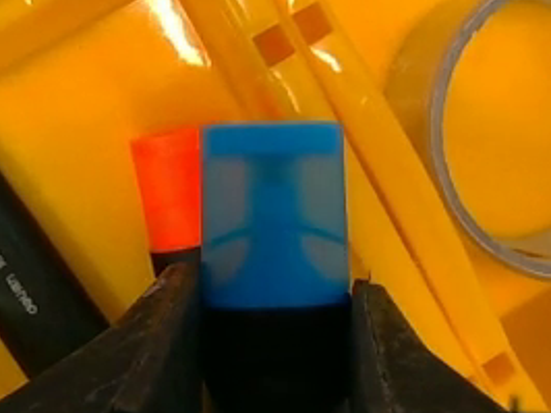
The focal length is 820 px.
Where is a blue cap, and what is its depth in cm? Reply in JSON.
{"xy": [272, 175], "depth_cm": 13.7}
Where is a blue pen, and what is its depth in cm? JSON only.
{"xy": [276, 328], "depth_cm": 13.6}
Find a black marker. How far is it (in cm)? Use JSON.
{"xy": [5, 258], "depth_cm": 22.4}
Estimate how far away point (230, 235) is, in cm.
13.6
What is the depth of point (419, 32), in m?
0.242
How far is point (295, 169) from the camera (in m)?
0.137
